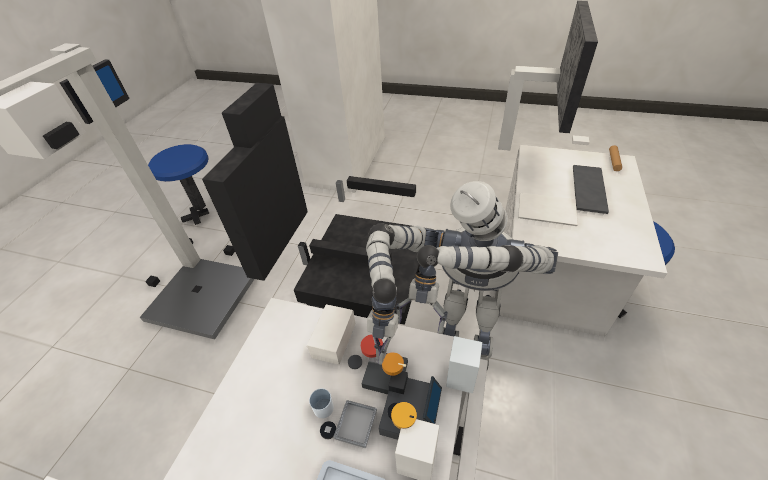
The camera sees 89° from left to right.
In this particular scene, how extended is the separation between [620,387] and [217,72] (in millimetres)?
5619

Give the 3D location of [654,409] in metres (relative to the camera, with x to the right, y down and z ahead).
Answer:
(1.397, 0.875, 2.041)

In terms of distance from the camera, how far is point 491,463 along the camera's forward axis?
6.244 ft

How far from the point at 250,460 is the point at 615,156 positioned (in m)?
2.504

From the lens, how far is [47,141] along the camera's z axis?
1.604m

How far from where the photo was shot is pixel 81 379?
7.643 ft

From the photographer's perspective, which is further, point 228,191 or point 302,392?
point 228,191

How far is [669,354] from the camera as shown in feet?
7.379

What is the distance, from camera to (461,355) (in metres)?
1.220

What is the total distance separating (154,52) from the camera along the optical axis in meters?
4.847

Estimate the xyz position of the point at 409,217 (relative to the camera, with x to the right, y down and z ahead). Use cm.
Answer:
(20.6, -18.2, 319.4)

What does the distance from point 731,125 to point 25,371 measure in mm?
6123

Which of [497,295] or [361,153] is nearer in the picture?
[497,295]

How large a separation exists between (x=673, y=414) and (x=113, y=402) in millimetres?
3005

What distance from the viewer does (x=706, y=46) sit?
3.763 m

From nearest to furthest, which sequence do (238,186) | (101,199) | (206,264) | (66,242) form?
(238,186), (206,264), (66,242), (101,199)

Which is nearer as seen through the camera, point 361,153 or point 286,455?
point 286,455

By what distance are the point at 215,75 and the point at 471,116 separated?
3498 mm

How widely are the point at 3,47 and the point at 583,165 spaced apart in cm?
476.0

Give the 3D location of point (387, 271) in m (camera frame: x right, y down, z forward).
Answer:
(0.010, 0.090, 1.133)

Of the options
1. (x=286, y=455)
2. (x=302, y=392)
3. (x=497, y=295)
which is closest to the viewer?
(x=286, y=455)

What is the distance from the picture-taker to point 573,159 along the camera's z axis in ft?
8.250

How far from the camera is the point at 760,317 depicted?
93.94 inches
